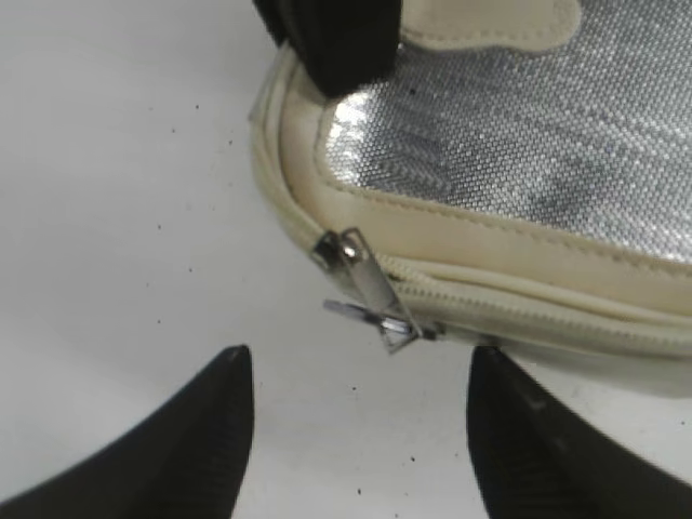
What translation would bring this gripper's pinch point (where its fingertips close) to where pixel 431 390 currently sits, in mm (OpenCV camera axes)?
(36, 31, 118)

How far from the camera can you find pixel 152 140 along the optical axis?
30.4cm

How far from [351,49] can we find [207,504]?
9.5 cm

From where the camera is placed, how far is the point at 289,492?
247 mm

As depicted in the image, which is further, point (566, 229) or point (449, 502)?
point (449, 502)

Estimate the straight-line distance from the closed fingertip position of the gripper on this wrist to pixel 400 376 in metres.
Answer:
0.13

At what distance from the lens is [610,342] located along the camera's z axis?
0.321 feet

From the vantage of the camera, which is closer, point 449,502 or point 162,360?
point 449,502

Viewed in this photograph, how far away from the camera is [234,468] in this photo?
0.350ft

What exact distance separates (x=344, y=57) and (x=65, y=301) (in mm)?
250

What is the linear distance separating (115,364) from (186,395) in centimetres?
21.6

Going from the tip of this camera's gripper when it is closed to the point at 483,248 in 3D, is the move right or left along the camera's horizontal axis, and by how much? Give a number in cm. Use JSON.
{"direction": "right", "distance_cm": 2.5}

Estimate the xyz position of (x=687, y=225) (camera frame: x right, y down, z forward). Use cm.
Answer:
(6.4, -0.3, 10.0)

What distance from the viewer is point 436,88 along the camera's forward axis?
0.12m

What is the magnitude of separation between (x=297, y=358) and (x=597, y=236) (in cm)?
18.0

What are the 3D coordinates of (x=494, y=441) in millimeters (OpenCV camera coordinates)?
(28, 37, 100)

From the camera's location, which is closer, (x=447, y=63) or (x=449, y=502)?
(x=447, y=63)

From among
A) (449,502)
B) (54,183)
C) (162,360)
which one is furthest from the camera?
(54,183)

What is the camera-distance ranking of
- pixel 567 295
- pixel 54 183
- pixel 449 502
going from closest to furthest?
pixel 567 295
pixel 449 502
pixel 54 183

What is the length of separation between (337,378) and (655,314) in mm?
173

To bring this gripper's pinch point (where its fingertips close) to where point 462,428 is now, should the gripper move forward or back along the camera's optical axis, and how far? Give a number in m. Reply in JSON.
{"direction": "forward", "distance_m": 0.112}

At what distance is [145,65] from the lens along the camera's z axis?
0.32 metres

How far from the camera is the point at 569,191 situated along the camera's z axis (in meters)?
0.11

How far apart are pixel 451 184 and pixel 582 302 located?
0.03 metres

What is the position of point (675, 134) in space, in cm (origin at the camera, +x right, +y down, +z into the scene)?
(6.5, -2.1, 10.6)

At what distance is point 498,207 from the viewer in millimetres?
108

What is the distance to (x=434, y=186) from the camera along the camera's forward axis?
11.2cm
